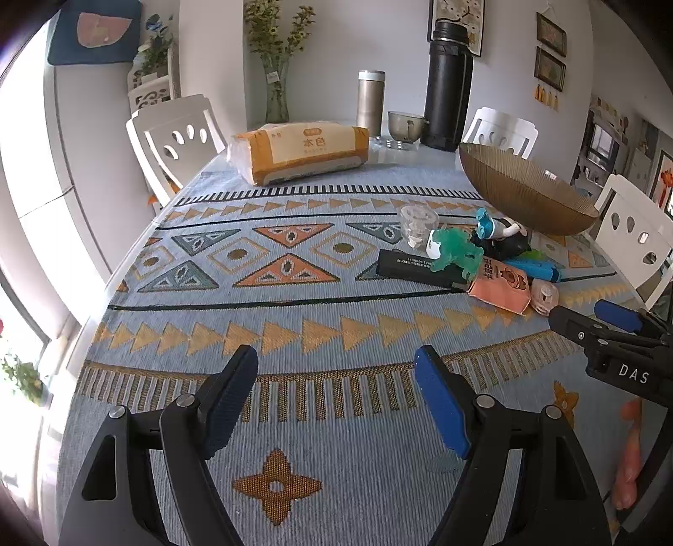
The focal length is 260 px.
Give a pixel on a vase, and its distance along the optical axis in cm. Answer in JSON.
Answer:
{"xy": [278, 97], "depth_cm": 75.8}

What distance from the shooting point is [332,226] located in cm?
26.3

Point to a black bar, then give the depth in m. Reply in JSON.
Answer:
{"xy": [417, 267], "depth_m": 0.200}

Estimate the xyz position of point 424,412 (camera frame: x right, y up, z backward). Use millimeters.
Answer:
(51, -75, -126)

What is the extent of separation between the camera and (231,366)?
0.298ft

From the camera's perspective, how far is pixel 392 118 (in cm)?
56.6

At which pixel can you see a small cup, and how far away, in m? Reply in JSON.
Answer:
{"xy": [406, 124], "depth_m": 0.552}

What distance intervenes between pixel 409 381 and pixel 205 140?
808 millimetres

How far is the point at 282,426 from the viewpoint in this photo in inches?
4.72

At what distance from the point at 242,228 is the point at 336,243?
0.10 m

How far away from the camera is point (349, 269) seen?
21.4 centimetres

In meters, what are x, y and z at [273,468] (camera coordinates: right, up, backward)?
(-0.030, -0.094, -0.102)

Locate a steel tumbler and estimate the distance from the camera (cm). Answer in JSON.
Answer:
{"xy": [370, 103], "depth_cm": 53.0}

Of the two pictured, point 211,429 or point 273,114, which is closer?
point 211,429

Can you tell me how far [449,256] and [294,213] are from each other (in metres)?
0.17

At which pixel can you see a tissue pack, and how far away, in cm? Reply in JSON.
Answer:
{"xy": [299, 153], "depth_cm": 32.5}

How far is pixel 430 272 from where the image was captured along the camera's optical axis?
0.20m

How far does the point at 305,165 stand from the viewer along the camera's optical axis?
0.34 meters

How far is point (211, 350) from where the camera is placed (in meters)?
0.15

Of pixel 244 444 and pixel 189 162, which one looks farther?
pixel 189 162

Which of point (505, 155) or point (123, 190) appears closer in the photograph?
point (505, 155)

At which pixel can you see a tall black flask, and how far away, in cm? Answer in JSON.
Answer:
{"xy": [448, 86], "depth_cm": 45.7}

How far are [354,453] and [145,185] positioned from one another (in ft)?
3.94
